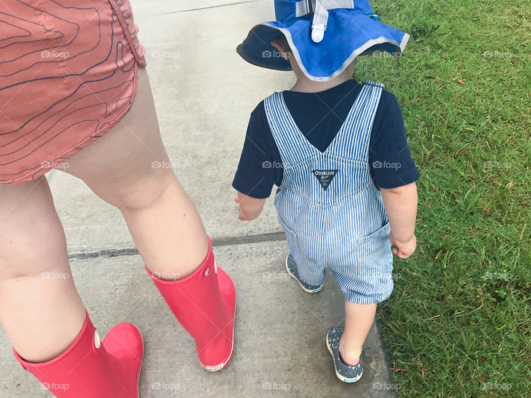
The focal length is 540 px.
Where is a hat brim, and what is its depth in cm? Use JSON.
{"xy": [324, 52], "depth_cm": 75.3}
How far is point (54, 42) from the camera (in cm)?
62.4
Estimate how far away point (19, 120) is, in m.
0.648
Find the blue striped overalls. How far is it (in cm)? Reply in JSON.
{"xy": [334, 202], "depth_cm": 85.7}
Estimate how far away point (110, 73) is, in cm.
68.1
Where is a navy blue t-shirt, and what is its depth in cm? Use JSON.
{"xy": [322, 134], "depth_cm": 79.6}
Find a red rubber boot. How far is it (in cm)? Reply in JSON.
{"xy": [204, 310], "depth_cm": 98.6}
